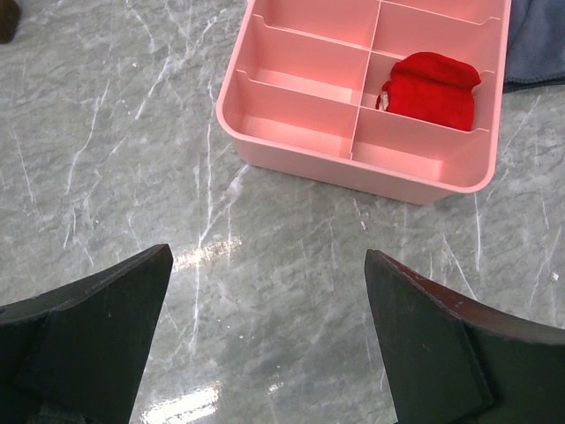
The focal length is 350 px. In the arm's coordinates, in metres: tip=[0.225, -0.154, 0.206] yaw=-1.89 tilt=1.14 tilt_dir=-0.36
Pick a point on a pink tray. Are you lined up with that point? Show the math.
Pink tray: at (312, 61)
Where the gripper would land if lowered straight down: (260, 282)
Error right in the image ≈ 0.047 m
Error up in the image ≈ 0.220 m
Image right, in the arm's axes = (cos(yaw), sin(yaw)) = (cos(-1.89), sin(-1.89)) = (-0.314, -0.949)
Image up, in the arm's axes = (-sin(yaw), cos(yaw)) = (0.949, -0.314)
Move = error right × image right + error up × image up = 0.047 × (-0.314, -0.949) + 0.220 × (0.949, -0.314) = (0.194, -0.114) m
Target = tip + move = (0.225, -0.154) + (0.194, -0.114) = (0.419, -0.268) m
Distance to move = √(0.194² + (-0.114)²) = 0.225 m
Lined up (within 0.02 m)? 0.225 ≥ 0.02, so no
